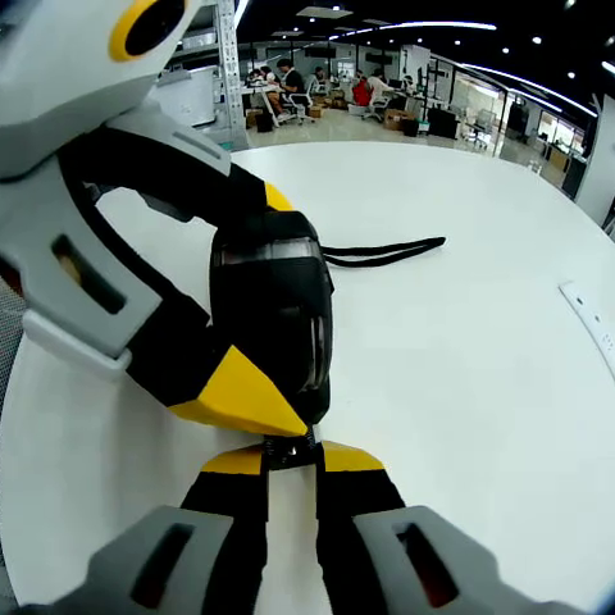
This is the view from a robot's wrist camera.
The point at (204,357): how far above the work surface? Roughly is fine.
7 centimeters
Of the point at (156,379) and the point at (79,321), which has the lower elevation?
the point at (156,379)
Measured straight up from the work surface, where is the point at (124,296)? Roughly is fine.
10 centimeters
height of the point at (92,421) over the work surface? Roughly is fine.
0 centimeters
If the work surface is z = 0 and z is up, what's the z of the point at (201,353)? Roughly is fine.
7 centimeters
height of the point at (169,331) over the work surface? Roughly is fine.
8 centimeters
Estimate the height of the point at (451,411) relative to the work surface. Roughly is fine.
0 centimeters
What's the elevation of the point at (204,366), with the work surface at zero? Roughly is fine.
7 centimeters
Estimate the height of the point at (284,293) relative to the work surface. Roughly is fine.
7 centimeters
